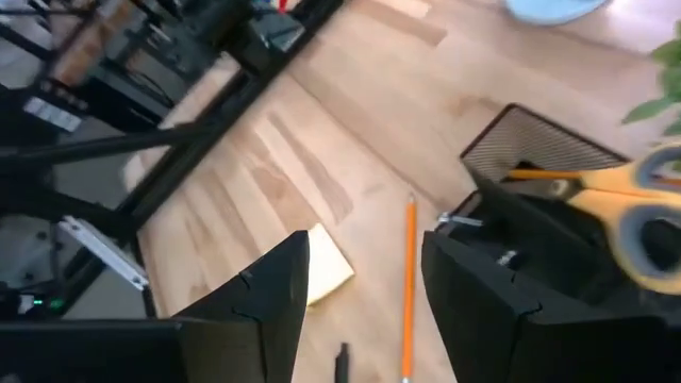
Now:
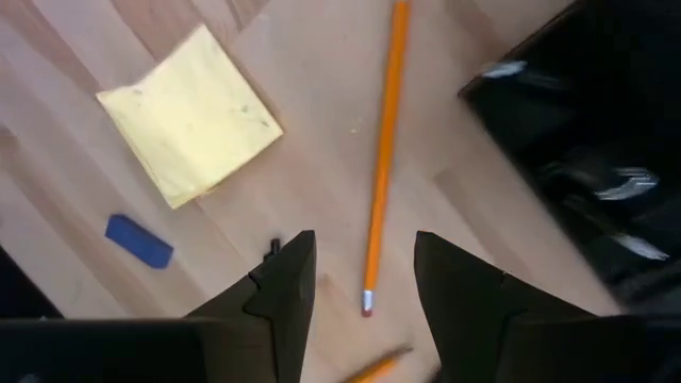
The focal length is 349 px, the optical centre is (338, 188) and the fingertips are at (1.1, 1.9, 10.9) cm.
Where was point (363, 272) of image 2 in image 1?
[401, 367]
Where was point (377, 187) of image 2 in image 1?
[406, 304]
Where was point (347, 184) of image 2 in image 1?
[389, 306]
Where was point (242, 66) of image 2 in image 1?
[336, 240]
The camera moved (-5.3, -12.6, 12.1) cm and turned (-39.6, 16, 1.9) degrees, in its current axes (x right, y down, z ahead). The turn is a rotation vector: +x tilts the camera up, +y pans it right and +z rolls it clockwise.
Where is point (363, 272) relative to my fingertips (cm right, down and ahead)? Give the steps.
Match in image 1: (401, 367)
Lens distortion: small
With the camera's turn undone = (401, 367) rotated by (39.6, -16, -1.9) degrees = (299, 109)
Parallax in y = 109 − 272 = -163 px
Pixels from centre = 109 − 188 = -79 px
Depth = (focal length × move down − pixels from centre × move ahead) / parallax = (349 × (-12.6) − (-79) × 12.1) / (-163) = (-4397.4 − (-955.9)) / (-163) = -3441.5 / (-163) = 21.1 cm
Right of the camera = (x − centre x) × depth / focal length = (363 − 338) × 21.1 / 349 = 1.5 cm
Down from the camera = (y − centre y) × depth / focal length = (272 − 188) × 21.1 / 349 = 5.1 cm
Offset = (right, down, depth) − fingertips = (1.5, 5.1, 21.1) − (1.1, 1.9, 10.9) = (0.4, 3.2, 10.2) cm
Between the fingers? no
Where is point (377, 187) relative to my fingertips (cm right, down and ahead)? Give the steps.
Match in image 1: (406, 304)
Lens distortion: small
With the camera's turn undone = (406, 304) rotated by (39.6, -16, -1.9) degrees = (304, 50)
Parallax in y = 50 − 187 = -137 px
Pixels from centre = 50 − 188 = -138 px
Depth = (focal length × move down − pixels from centre × move ahead) / parallax = (349 × (-12.6) − (-138) × 12.1) / (-137) = (-4397.4 − (-1669.8)) / (-137) = -2727.6 / (-137) = 19.9 cm
Right of the camera = (x − centre x) × depth / focal length = (377 − 338) × 19.9 / 349 = 2.2 cm
Down from the camera = (y − centre y) × depth / focal length = (187 − 188) × 19.9 / 349 = -0.1 cm
Offset = (right, down, depth) − fingertips = (2.2, -0.1, 19.9) − (1.1, 1.9, 10.9) = (1.1, -2.0, 9.0) cm
Between the fingers? no
